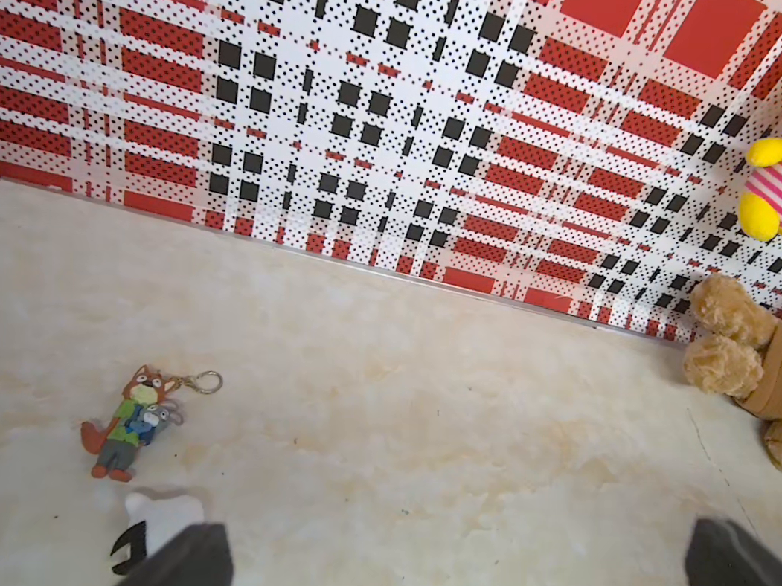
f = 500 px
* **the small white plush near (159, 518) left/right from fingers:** 0.177 meters left.
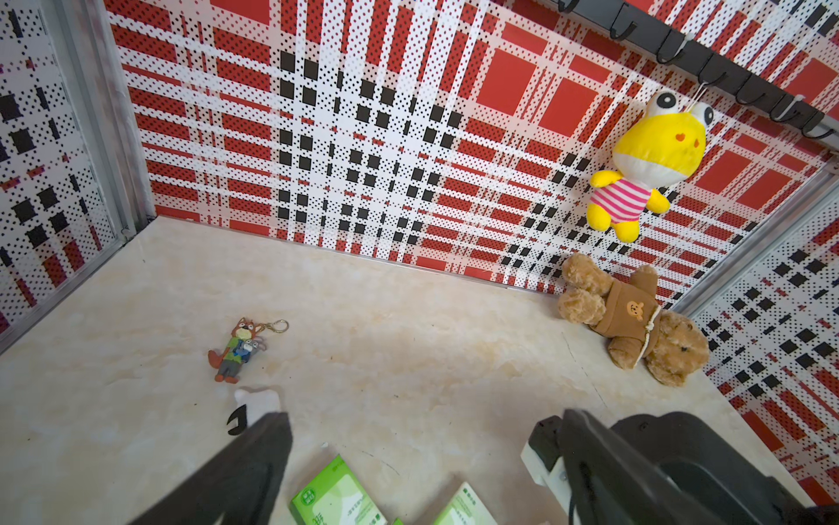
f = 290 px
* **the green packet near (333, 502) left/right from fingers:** 0.081 meters left.
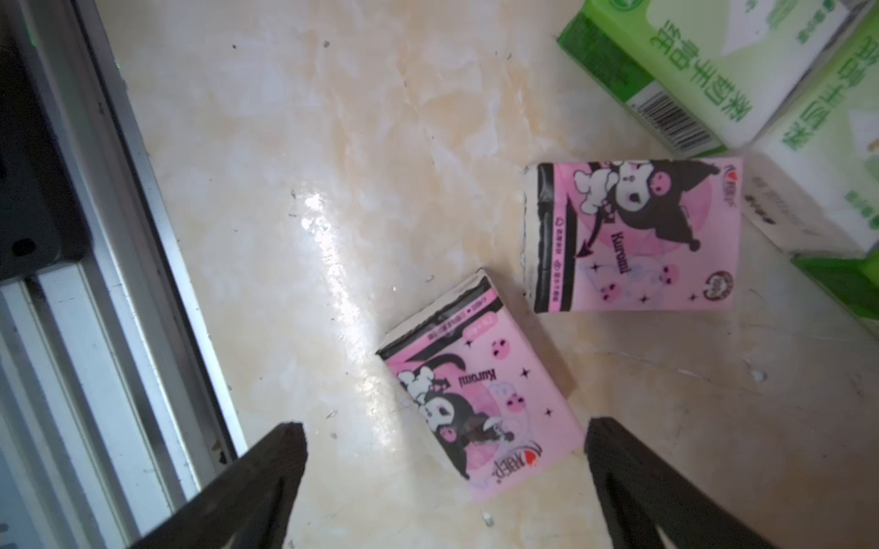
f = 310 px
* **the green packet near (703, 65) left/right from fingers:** 0.089 meters right.
